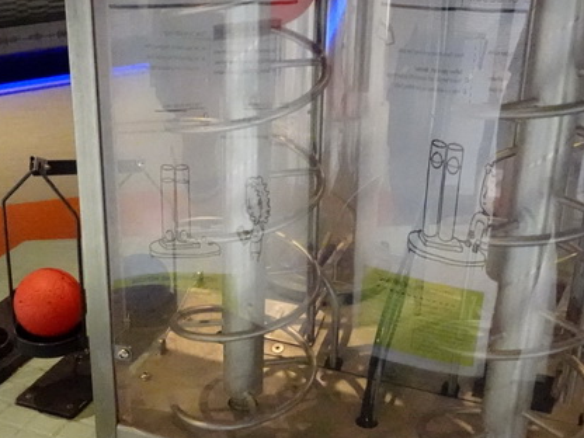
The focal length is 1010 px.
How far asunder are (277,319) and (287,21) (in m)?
0.21

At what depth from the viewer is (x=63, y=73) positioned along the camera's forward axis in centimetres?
352

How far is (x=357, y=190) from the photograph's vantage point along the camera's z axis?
74 cm

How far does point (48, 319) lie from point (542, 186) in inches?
19.1

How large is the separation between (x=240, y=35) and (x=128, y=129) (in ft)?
0.31

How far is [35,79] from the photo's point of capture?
3.42 meters

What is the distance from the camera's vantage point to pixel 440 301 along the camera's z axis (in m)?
0.69

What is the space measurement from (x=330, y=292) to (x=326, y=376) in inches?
2.5

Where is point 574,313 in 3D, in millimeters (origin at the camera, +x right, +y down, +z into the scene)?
(178, 62, 678)

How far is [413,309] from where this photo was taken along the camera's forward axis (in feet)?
2.32

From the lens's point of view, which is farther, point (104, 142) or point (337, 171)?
point (337, 171)

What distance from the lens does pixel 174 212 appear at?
2.38ft

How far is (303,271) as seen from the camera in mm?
768

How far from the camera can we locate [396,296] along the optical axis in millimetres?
721

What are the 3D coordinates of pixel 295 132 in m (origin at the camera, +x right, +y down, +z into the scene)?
(0.00, -0.06, 0.73)

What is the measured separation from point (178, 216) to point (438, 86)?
199 millimetres

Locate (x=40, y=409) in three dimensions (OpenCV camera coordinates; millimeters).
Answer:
(-220, 167, 861)

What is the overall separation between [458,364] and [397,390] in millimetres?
51

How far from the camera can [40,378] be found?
2.97 ft
